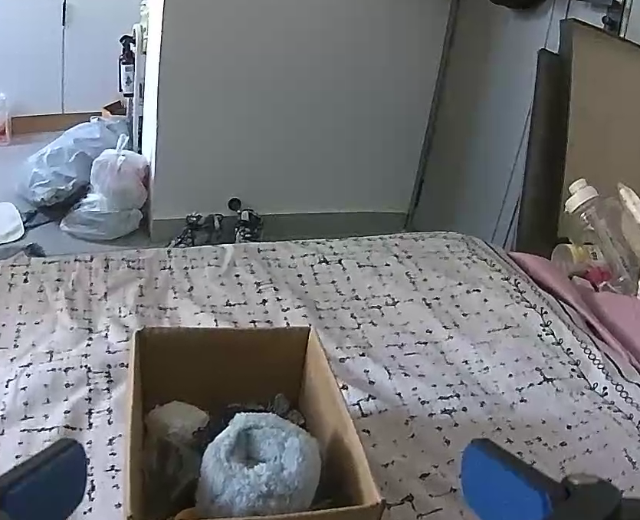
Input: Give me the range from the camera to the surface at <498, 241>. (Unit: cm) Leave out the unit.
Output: 168.2
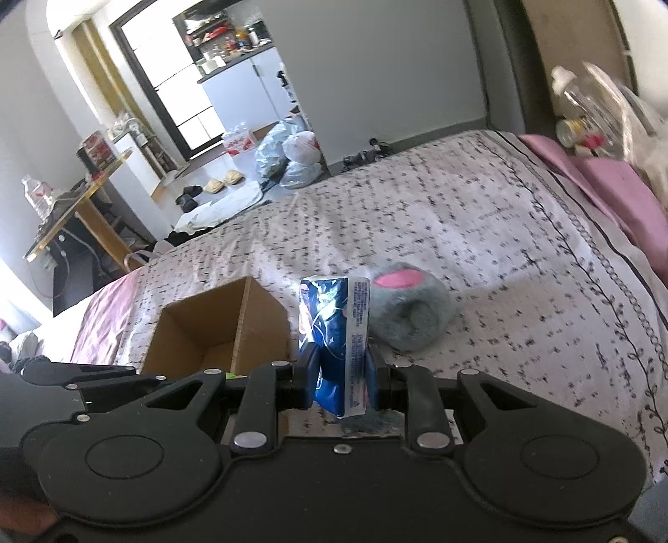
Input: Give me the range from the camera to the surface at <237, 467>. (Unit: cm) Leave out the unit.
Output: 4.7
